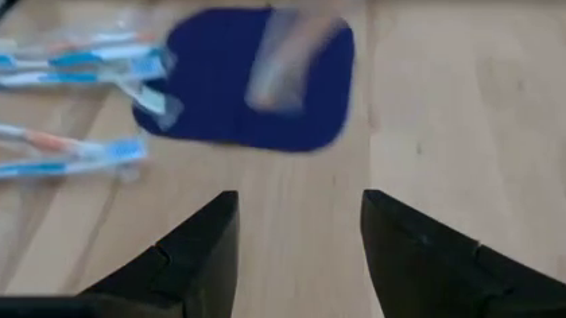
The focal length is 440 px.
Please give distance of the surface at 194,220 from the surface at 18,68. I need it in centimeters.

41.6

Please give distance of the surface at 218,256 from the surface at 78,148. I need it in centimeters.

30.5

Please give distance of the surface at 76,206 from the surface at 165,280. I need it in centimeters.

29.0

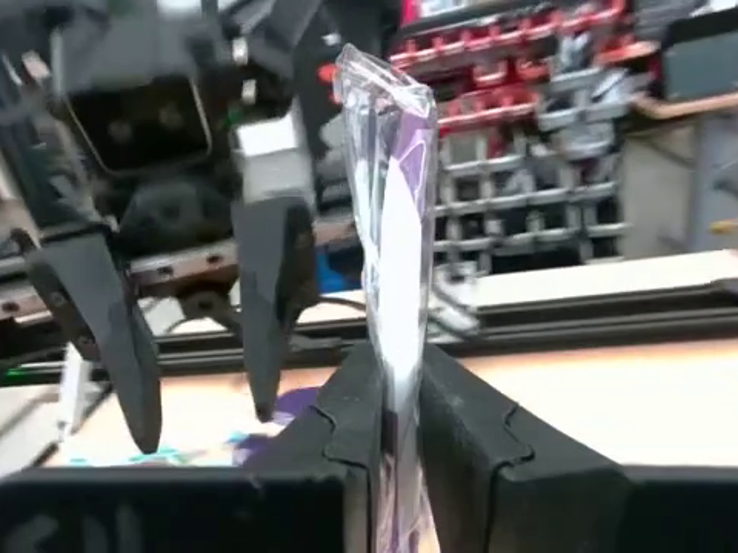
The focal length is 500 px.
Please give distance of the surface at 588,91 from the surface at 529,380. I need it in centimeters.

173.7

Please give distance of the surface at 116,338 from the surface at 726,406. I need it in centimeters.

44.3

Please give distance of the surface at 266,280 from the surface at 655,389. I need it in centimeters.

39.3

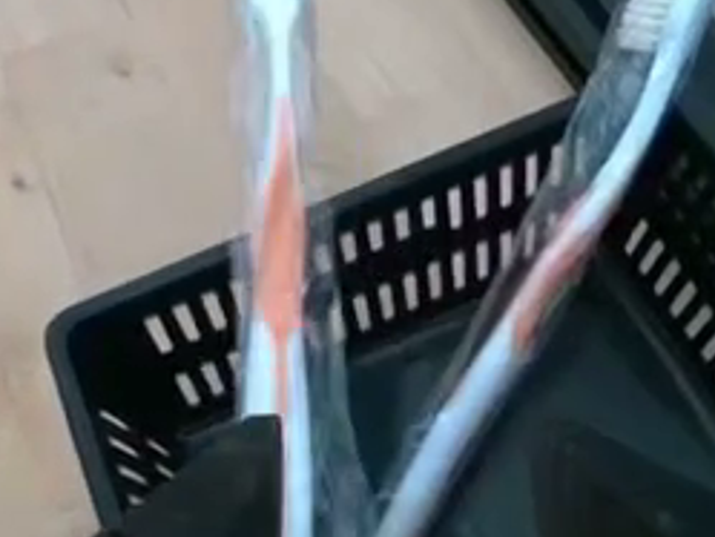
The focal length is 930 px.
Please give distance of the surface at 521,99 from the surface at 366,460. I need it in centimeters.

12.4

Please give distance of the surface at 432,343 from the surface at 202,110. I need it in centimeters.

10.9

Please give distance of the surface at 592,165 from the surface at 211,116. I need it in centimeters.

13.1

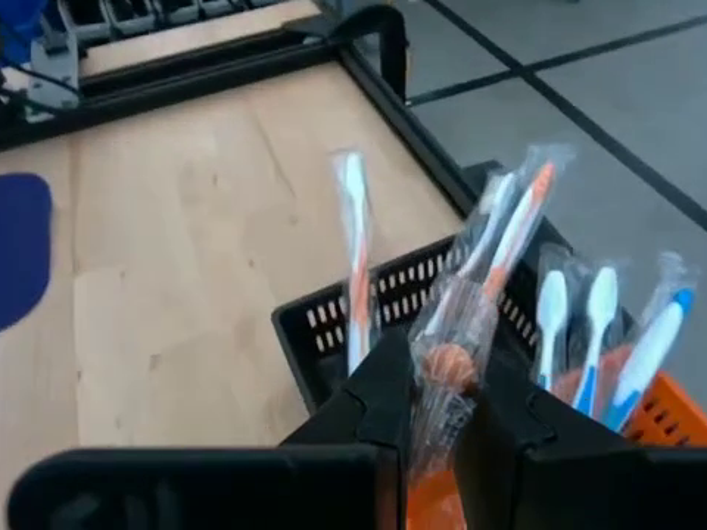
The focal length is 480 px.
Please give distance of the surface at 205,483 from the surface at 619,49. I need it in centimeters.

262.5

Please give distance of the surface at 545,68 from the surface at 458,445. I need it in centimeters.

234.4

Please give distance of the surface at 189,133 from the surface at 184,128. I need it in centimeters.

1.1

